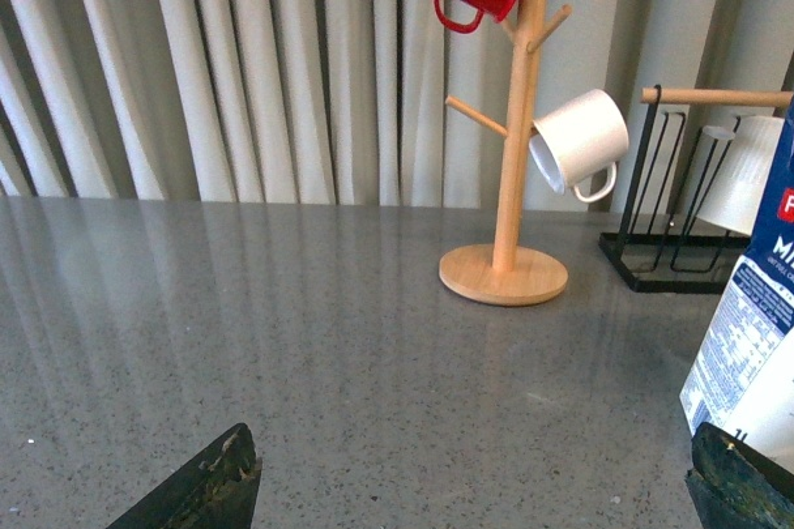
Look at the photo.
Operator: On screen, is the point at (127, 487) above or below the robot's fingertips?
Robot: Below.
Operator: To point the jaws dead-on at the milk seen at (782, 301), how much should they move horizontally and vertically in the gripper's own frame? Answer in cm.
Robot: 17.4 centimeters to the right and 5.1 centimeters down.
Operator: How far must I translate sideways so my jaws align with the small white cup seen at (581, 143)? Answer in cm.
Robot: 12.8 centimeters to the right.
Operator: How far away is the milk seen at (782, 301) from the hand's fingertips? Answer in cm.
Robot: 23.6 centimeters.
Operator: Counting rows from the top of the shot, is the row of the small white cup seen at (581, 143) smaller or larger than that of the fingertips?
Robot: Smaller.
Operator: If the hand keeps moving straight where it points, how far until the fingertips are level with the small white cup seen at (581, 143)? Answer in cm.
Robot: 36.9 centimeters.
